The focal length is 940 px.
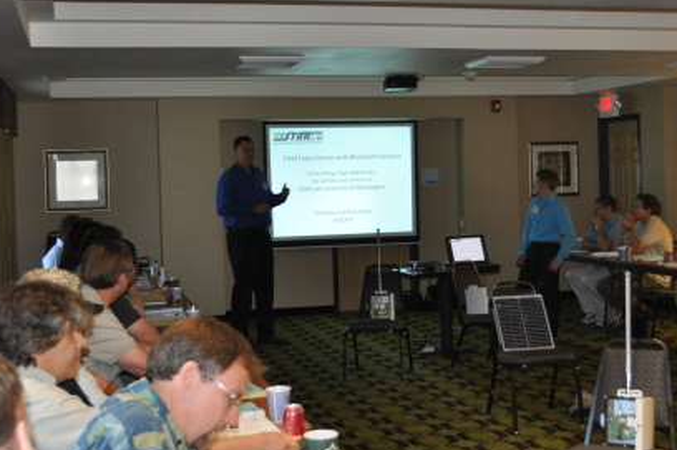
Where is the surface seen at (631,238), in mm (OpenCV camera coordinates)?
(3011, 140, 9552)

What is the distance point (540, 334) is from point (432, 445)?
1.00m

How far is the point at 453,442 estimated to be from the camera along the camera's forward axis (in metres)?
5.75

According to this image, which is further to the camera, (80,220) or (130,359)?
(80,220)

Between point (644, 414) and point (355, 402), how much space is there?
3.42 meters

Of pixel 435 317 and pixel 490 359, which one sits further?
pixel 435 317

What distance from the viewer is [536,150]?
11730 millimetres

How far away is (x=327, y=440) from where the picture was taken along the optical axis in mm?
2723

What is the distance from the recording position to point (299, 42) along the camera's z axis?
6582mm

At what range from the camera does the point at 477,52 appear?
7.44m

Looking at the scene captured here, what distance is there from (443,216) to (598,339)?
10.8 ft

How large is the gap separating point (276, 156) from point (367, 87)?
4.36 ft

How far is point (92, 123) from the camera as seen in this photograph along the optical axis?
1065 cm

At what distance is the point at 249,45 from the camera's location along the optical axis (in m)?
6.59

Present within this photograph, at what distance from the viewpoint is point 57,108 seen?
34.8ft

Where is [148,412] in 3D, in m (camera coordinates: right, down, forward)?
(-0.40, 0.39, 2.05)

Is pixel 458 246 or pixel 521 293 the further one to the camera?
pixel 458 246

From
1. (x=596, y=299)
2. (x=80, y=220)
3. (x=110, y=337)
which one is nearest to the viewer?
(x=110, y=337)

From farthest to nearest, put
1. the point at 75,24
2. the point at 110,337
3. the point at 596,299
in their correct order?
the point at 596,299 > the point at 75,24 > the point at 110,337

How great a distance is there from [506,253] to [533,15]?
5.02m

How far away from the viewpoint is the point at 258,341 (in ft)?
31.5

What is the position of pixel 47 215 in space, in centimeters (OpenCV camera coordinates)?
(-319, -12, 1060)

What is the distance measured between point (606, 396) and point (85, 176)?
7720mm
